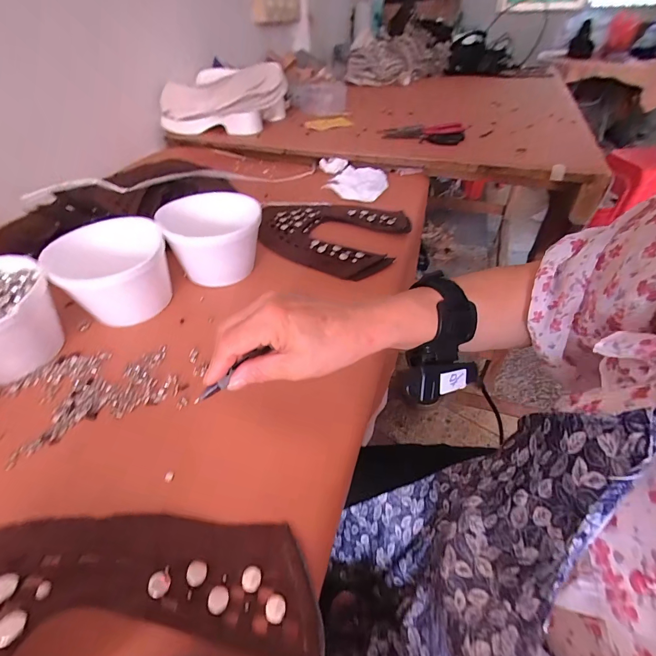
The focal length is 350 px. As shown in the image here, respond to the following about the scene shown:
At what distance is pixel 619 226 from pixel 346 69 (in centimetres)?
105.2

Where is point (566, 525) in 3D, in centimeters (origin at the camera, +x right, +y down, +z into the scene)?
(14.1, 11.7, 20.7)

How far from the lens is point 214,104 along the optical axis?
2.423 ft

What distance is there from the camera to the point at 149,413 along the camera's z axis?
12.50 inches

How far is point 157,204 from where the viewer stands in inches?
22.55

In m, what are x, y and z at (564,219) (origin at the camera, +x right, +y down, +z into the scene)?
(0.479, -0.218, 0.706)

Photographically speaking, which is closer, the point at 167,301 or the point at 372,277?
the point at 167,301

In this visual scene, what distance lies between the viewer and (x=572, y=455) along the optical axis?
0.214m

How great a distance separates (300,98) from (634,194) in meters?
1.225

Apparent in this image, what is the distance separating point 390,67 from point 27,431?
3.764 ft

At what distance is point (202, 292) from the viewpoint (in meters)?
0.451

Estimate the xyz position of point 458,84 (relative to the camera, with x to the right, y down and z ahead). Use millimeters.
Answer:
(433, -807, 1157)

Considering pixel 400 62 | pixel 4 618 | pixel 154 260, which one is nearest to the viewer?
pixel 4 618

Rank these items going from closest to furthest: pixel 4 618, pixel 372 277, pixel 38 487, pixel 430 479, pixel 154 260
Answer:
1. pixel 4 618
2. pixel 38 487
3. pixel 154 260
4. pixel 430 479
5. pixel 372 277

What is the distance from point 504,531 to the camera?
23.9 cm

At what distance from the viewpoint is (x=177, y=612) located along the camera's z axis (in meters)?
0.199

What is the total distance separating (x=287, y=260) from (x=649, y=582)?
451mm

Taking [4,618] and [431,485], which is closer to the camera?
[4,618]

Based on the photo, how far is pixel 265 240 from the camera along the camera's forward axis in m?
0.526

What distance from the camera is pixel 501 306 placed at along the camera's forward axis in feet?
1.001

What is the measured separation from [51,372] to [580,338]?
481mm

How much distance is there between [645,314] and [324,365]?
0.663 feet

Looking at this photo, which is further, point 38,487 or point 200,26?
point 200,26
